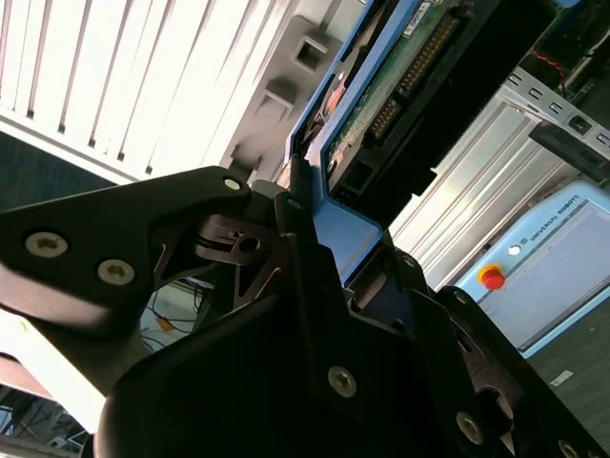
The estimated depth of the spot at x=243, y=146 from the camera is 19.3 in.
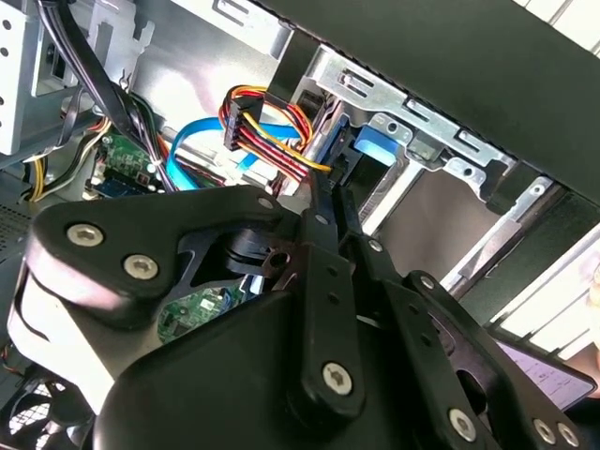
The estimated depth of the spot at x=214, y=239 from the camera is 4.0 in.
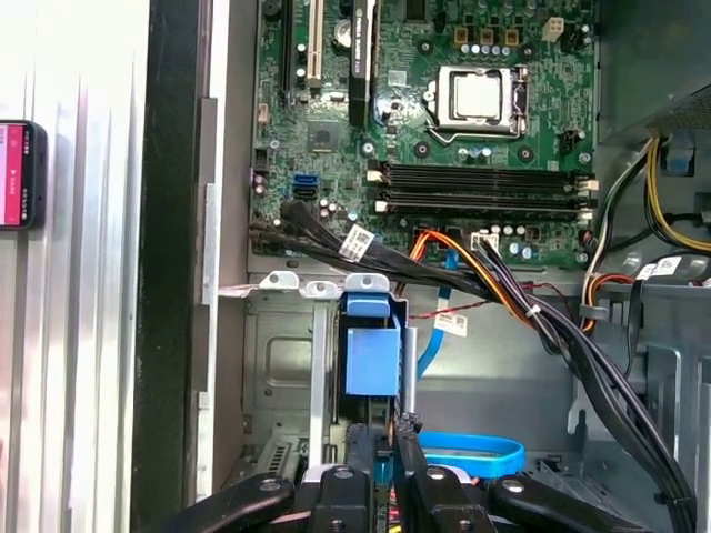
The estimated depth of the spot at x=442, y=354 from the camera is 13.0 in.
